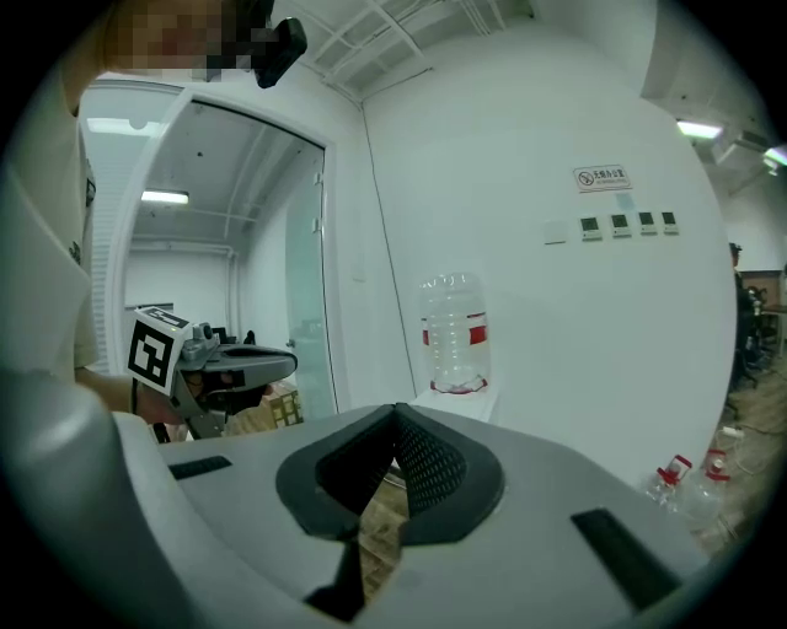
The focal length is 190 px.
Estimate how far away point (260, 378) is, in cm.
17.6
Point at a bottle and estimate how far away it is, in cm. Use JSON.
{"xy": [458, 331], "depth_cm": 60.0}
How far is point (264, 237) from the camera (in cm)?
240.0
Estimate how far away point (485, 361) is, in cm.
67.1
